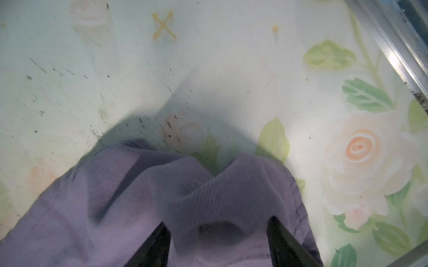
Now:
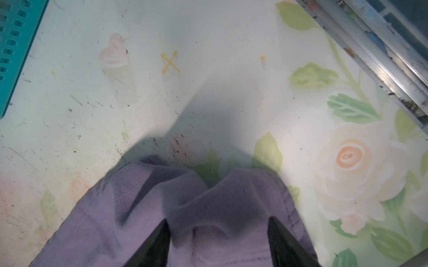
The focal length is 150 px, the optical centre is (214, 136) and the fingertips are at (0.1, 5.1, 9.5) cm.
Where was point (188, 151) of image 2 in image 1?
[182, 136]
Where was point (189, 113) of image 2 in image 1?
[185, 90]
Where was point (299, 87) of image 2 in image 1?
[313, 67]
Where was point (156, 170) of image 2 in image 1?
[144, 155]
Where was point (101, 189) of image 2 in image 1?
[71, 179]
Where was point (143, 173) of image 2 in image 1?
[126, 158]
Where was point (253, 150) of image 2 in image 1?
[258, 138]
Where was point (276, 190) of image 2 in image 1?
[285, 181]
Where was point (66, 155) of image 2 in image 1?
[24, 136]
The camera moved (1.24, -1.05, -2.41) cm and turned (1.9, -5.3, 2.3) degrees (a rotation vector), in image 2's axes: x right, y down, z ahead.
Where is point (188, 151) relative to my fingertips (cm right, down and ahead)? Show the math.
Same point in image 1: (182, 136)
Lens distortion: small
Corrected for the turn = (182, 136) rotated by (-1.9, 5.3, -2.3) degrees = (196, 142)
Shift in y = 142 − 151 = -9 px, too small to triangulate
Depth ≈ 17.4 cm
Right of the camera = (x − centre x) × depth ÷ focal length = (188 − 214) × 17.4 ÷ 150 = -3.0 cm
Down from the camera = (y − centre y) × depth ÷ focal length = (151 − 136) × 17.4 ÷ 150 = 1.7 cm
Offset = (right, down, depth) − fingertips = (-3.0, 1.7, 17.4) − (0.1, 5.1, 9.5) = (-3.1, -3.4, 7.9) cm
Would the fingertips close on that exact spot? no
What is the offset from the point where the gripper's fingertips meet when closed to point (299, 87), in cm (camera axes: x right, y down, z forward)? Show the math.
Same point in image 1: (313, 67)
Lens distortion: small
Corrected for the turn = (313, 67) rotated by (-1.9, 5.3, -2.3) degrees = (329, 64)
Shift in x = 329 − 299 = 30 px
Pixels from centre = 329 − 214 = 115 px
Depth = (focal length × move right − pixels from centre × move ahead) ÷ shift = (150 × 1.24 − 115 × (-2.41)) ÷ 30 = (186 − (-277.15)) ÷ 30 = 463.15 ÷ 30 = 15.4 cm
Right of the camera ≈ 8.7 cm
Down from the camera ≈ -4.7 cm
Offset = (right, down, depth) − fingertips = (8.7, -4.7, 15.4) − (0.1, 5.1, 9.5) = (8.6, -9.8, 5.9) cm
Would the fingertips close on that exact spot? no
